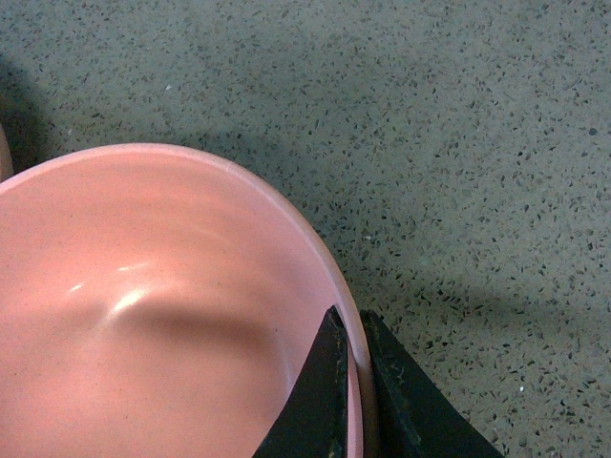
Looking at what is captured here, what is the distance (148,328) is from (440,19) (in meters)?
0.184

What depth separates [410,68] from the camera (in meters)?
0.169

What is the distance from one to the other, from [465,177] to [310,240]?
9.5 cm

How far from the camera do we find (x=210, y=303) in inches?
5.36

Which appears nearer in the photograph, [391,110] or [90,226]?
[90,226]

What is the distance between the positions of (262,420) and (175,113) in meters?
0.135

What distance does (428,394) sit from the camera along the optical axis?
0.225ft

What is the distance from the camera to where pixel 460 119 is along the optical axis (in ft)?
0.527

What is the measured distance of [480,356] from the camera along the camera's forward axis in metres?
0.135

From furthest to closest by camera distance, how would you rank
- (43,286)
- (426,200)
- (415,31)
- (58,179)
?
(415,31)
(426,200)
(43,286)
(58,179)

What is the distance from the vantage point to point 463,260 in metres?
0.144

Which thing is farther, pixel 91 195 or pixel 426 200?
pixel 426 200

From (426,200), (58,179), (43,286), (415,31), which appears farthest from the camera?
(415,31)

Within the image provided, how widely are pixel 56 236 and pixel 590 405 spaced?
0.185m

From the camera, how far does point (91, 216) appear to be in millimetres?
118

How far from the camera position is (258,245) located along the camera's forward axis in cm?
11.5

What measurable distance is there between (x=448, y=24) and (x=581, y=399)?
0.162 m

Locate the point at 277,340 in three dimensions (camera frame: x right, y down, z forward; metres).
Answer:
(-0.010, 0.036, 0.129)

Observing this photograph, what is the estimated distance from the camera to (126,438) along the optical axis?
0.422ft

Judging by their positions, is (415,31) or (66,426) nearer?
(66,426)

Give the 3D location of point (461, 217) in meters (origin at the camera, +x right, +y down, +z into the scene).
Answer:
(0.061, -0.007, 0.149)

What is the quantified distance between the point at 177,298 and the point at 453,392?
0.343 feet

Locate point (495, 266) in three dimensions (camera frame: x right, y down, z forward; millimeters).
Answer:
(72, 12, 143)
